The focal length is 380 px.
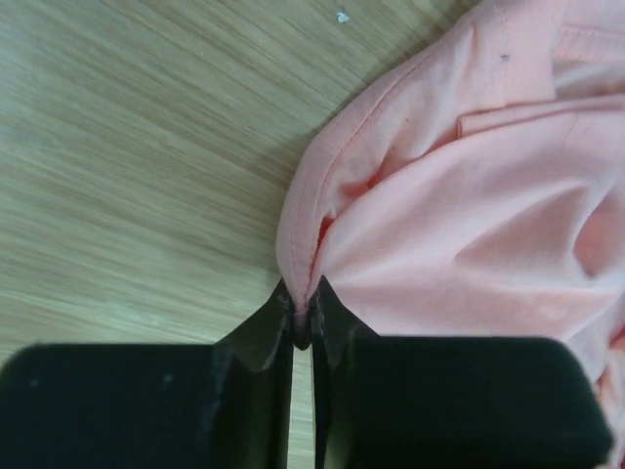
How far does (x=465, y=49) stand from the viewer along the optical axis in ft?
0.416

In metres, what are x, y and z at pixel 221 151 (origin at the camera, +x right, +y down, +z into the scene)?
(-0.031, -0.028, 0.127)

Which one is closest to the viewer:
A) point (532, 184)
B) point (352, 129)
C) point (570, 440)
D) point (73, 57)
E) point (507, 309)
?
point (570, 440)

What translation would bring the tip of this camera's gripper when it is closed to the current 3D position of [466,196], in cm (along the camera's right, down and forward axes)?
(6.4, -3.4, 0.3)

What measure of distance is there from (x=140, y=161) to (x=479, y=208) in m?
0.128

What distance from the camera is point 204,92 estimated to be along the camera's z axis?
11.7 cm

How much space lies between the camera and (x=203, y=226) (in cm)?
13.8

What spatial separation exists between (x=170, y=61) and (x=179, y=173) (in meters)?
0.034

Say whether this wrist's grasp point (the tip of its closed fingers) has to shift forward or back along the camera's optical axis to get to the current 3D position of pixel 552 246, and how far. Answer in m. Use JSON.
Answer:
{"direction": "forward", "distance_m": 0.020}

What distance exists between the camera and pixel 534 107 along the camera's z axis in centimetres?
14.4

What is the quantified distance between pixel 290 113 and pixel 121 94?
5.1 cm

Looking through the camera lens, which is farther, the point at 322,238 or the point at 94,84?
the point at 322,238

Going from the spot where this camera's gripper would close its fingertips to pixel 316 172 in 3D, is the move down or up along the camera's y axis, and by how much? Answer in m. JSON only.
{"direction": "up", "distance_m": 0.040}

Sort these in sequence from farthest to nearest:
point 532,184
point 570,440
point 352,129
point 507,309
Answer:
point 507,309, point 532,184, point 352,129, point 570,440

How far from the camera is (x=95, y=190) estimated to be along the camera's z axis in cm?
12.2

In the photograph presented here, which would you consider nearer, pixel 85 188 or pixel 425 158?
pixel 85 188

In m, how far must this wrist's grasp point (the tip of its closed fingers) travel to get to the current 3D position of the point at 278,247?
0.018

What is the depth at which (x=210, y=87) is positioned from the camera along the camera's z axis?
0.117 meters

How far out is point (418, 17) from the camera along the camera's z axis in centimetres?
12.3

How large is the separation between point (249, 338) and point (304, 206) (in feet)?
0.206

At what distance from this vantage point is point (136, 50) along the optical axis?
107mm

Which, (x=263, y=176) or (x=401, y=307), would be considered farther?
(x=401, y=307)

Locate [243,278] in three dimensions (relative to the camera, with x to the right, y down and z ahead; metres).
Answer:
(-0.028, 0.017, 0.154)

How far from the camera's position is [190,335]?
16.1 cm

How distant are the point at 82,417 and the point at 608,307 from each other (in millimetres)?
248

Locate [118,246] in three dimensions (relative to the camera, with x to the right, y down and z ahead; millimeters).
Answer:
(-68, 4, 133)

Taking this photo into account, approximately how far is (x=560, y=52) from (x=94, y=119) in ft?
0.527
